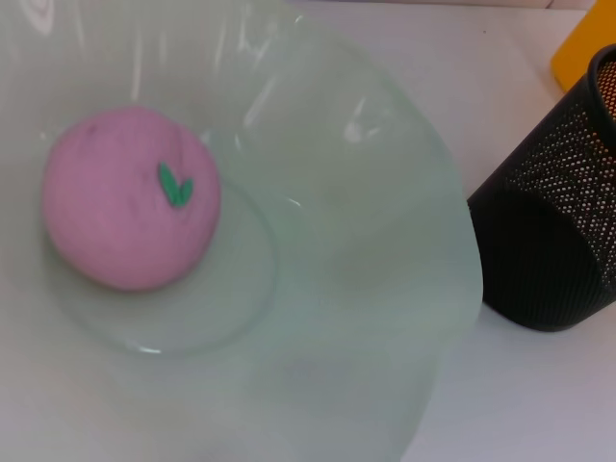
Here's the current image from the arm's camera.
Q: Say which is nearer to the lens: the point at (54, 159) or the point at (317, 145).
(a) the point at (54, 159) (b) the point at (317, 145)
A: a
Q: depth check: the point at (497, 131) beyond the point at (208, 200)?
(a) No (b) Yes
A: b
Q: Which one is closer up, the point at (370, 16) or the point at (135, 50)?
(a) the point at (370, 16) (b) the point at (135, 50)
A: b
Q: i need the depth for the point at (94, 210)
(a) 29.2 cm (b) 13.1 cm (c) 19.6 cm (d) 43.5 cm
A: c
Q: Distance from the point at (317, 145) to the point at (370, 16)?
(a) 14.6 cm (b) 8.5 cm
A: a
